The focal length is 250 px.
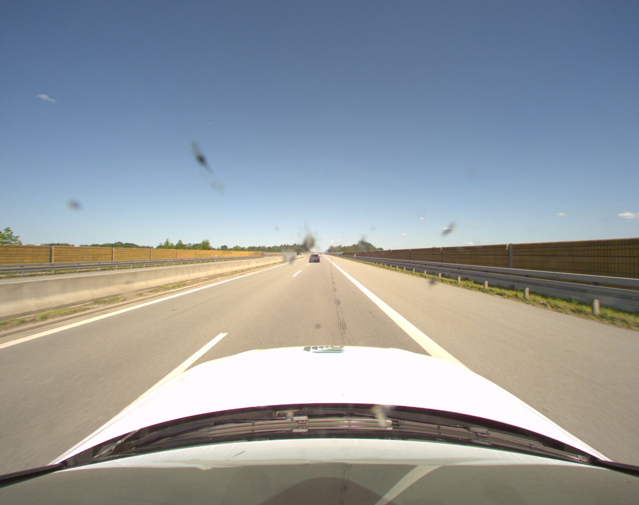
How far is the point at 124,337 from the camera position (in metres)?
4.65

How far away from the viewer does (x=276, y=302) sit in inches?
306

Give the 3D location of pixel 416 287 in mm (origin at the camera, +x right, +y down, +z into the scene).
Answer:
(4103, 1480, 10606)

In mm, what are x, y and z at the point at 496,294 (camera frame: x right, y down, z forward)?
(6220, 1460, 8786)

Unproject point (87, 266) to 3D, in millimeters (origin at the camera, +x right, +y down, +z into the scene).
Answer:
(-20653, 1241, 22305)

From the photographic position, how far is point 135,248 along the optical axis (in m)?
30.3

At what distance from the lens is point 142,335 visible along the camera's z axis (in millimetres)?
4817

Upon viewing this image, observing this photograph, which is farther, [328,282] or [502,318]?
[328,282]

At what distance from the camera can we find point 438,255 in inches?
681

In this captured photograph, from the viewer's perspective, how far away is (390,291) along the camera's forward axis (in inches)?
383

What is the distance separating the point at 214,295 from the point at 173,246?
143 feet

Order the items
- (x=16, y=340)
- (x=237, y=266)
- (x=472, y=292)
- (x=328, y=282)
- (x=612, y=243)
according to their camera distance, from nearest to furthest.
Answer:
1. (x=16, y=340)
2. (x=612, y=243)
3. (x=472, y=292)
4. (x=328, y=282)
5. (x=237, y=266)

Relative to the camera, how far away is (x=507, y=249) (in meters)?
10.9

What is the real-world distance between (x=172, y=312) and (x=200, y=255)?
144 ft

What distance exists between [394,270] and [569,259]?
1257 cm

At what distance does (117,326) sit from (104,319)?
0.93 m

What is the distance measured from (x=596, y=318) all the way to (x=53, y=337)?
1117 cm

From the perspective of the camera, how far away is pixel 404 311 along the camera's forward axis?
6359mm

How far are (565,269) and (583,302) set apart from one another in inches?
43.3

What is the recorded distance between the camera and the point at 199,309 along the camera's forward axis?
6980 mm

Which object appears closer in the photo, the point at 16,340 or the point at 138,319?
the point at 16,340

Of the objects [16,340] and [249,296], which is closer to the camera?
[16,340]

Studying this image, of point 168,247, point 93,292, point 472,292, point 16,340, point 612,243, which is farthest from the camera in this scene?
point 168,247
